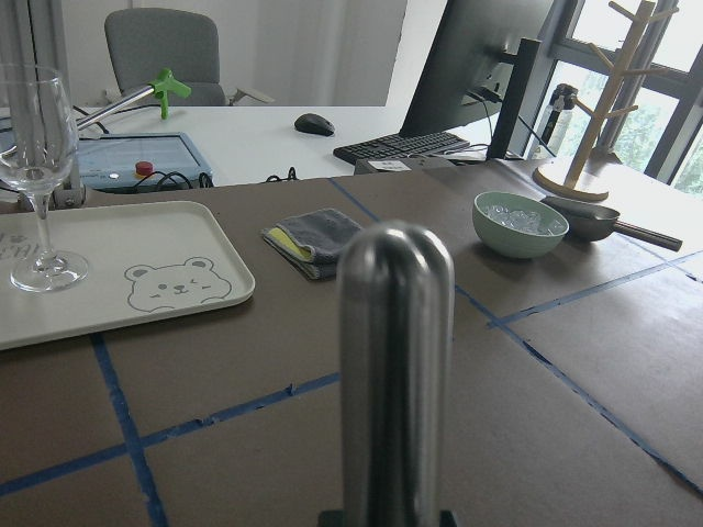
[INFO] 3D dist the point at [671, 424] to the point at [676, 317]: 22.3cm
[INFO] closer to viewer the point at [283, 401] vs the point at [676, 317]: the point at [283, 401]
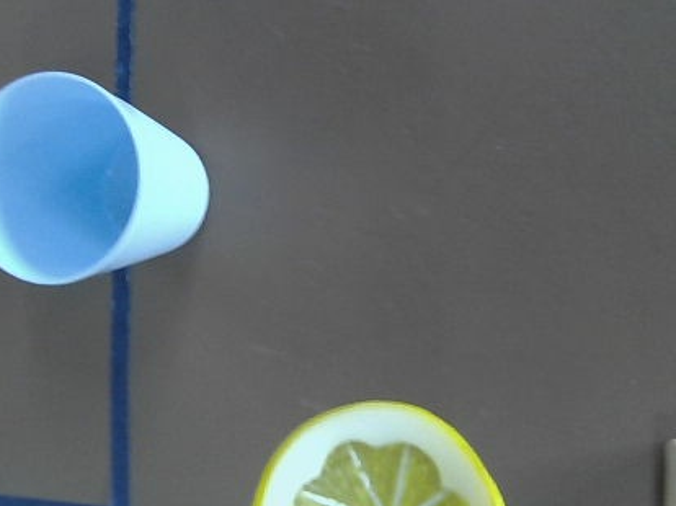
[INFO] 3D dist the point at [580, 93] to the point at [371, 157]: 8.9cm
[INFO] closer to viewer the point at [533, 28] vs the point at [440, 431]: the point at [440, 431]
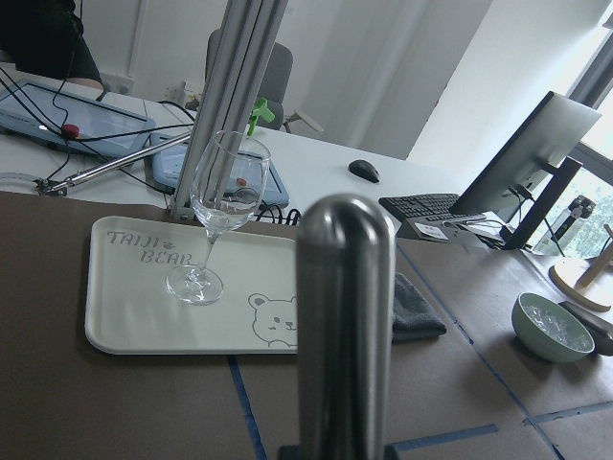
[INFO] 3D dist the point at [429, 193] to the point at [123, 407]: 129.3cm
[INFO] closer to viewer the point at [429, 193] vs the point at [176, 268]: the point at [176, 268]
